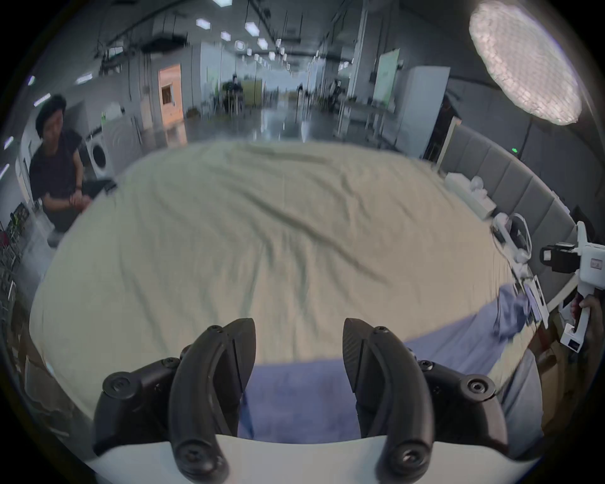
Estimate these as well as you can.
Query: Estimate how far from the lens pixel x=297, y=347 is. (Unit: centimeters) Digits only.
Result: 21.0
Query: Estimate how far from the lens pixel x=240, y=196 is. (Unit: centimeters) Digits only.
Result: 42.5
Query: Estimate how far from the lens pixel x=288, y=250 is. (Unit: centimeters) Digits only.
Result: 32.2
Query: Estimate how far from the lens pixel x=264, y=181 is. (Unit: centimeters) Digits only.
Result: 48.4
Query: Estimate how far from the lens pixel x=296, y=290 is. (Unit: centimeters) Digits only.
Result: 26.9
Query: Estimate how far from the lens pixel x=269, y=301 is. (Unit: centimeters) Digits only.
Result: 25.2
